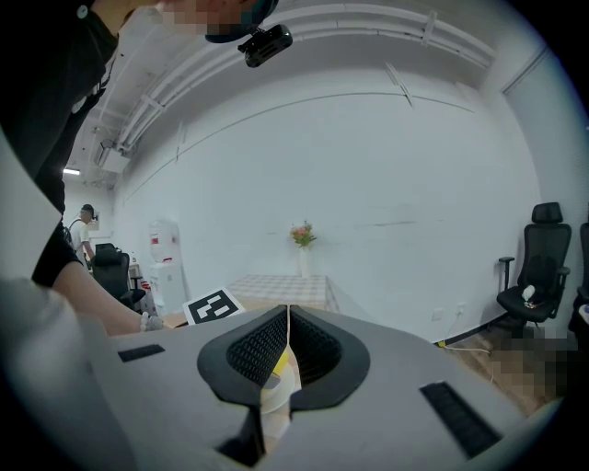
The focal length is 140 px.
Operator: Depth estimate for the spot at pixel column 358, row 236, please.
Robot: 0.79 m
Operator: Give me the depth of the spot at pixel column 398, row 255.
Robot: 0.73 m
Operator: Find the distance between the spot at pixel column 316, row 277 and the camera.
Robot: 0.84 m
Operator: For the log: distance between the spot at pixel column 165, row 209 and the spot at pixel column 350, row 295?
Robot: 2.04 m
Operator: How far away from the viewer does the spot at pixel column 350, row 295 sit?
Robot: 0.82 m
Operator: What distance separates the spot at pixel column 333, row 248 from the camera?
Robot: 0.84 m
